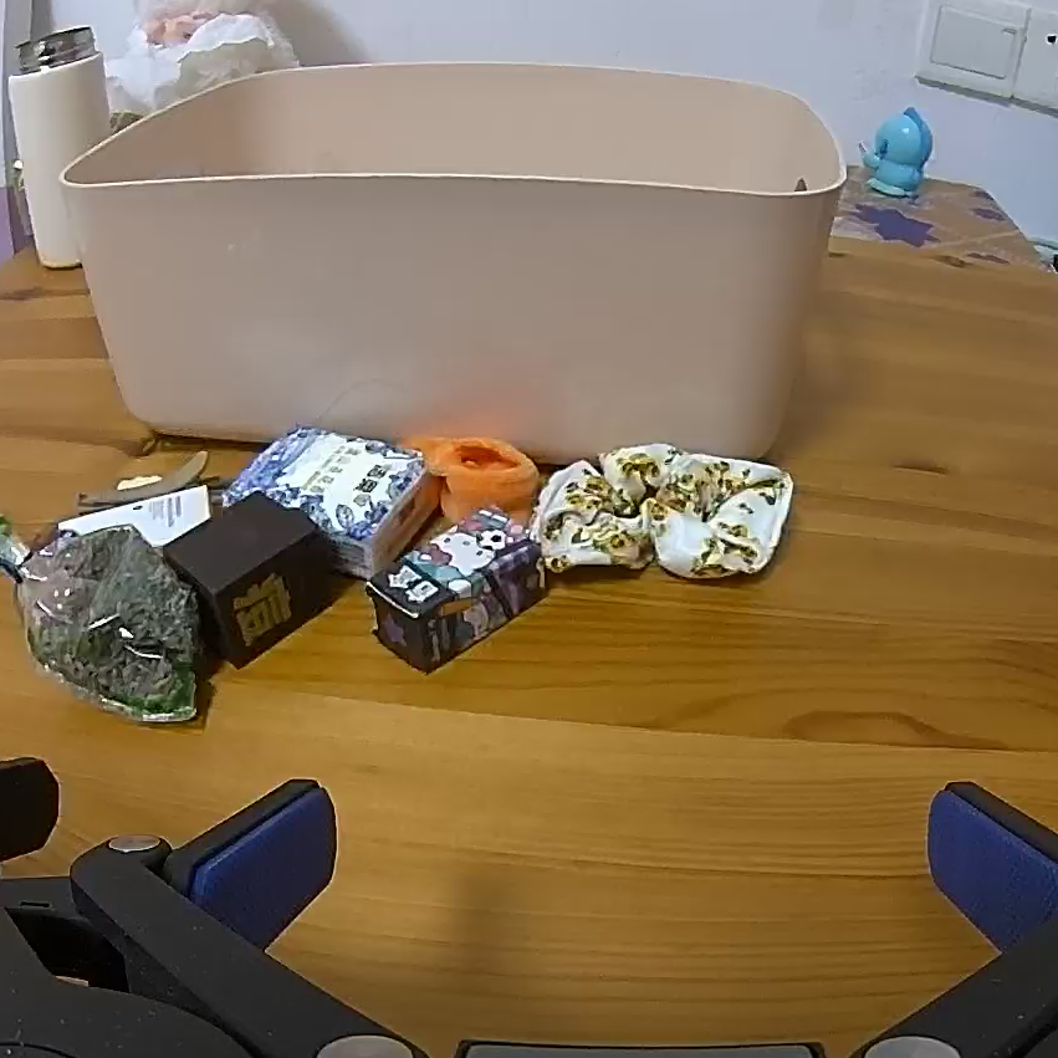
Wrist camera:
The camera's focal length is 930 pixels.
Q1. Where should a text box go to avoid covering the plush lamb, left or right?
A1. right

Q2. To bring the blue figurine horizontally closer to the blue-and-white packet at (341,480), is moving it leftward in the image the wrong way?
A2. no

Q3. Suppose a pointer is wrongly resting on the white thermos instead of the blue figurine. To fix it, should it slide right or left in the picture?
A3. right

Q4. A person stands in front of the camera, facing it. Which of their hands, left or right, is farther from the white thermos?
A4. left

Q5. Compared with the plush lamb, does the floral scrunchie need the focus ring turned more toward infinity?
A5. no

